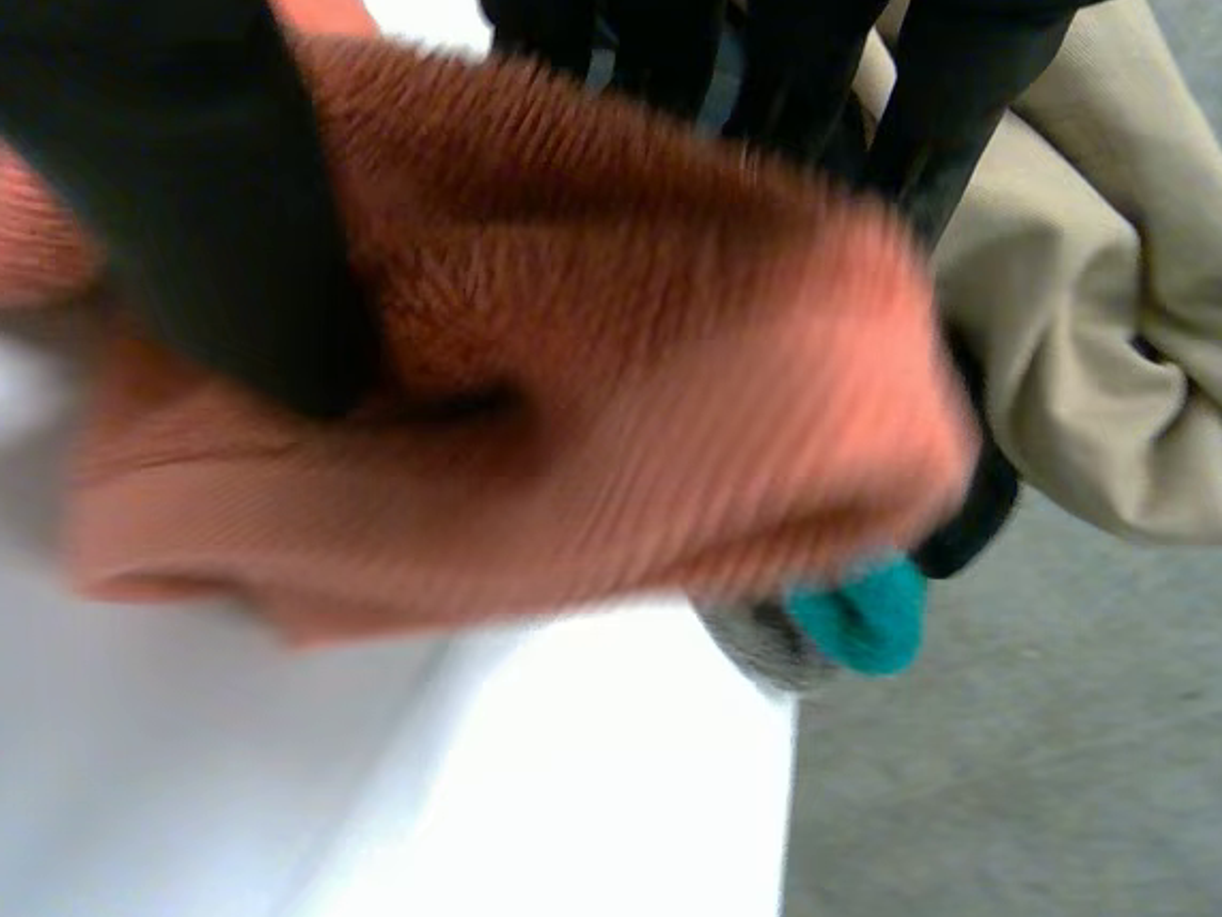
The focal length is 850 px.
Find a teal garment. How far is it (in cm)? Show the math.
Position in the image: (862, 623)
Opposite edges: (813, 642), (923, 606)
Size in pixels = sqrt((923 - 813)^2 + (642 - 606)^2) = 116 px
Actual size: about 3.3 cm
Depth = focal length * actual size / size in pixels = 850 * 3.3 / 116 = 24.2 cm
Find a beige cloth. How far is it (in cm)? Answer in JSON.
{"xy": [1141, 454], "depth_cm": 20.5}
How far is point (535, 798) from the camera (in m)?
0.20
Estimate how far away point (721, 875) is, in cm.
22.8
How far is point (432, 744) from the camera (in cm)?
18.4
